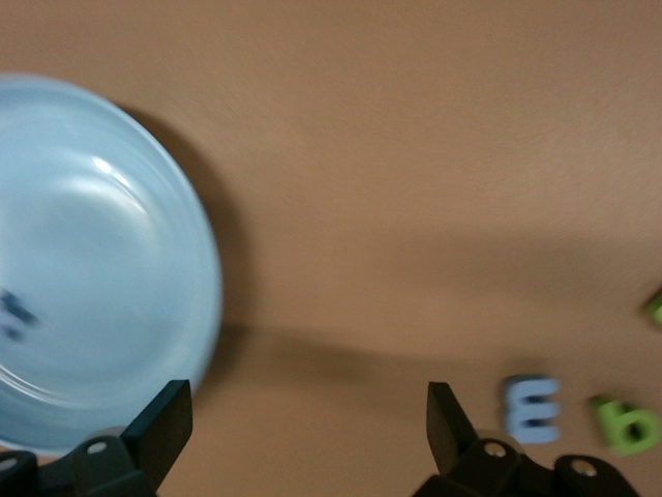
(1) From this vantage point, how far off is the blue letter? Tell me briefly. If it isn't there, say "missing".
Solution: The camera depth at the blue letter is 21.5 cm.
